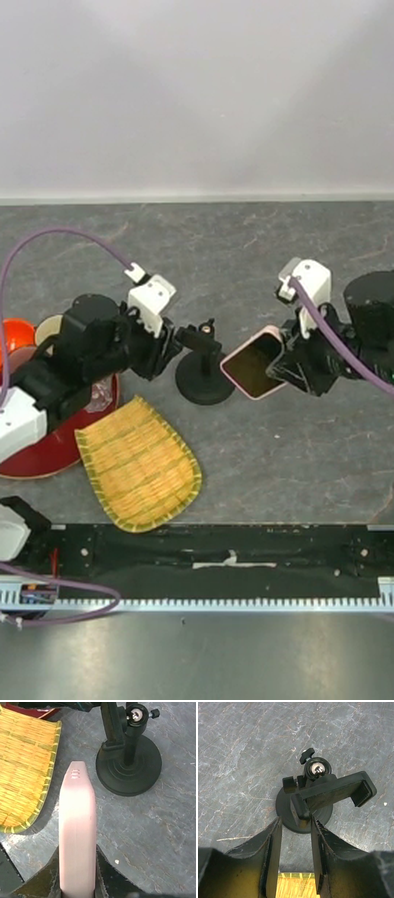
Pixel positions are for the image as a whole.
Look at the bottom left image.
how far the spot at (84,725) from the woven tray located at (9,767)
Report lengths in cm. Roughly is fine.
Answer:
The distance is about 16 cm.
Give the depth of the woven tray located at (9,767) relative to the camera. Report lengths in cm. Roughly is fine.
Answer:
About 44 cm from the camera.
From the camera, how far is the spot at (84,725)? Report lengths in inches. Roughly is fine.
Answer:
That's 18 in.
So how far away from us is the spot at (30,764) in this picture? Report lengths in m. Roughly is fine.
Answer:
I'd say 0.43 m.
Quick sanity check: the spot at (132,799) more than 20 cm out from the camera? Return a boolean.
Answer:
true
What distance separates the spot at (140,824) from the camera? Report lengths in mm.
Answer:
Looks like 421 mm.
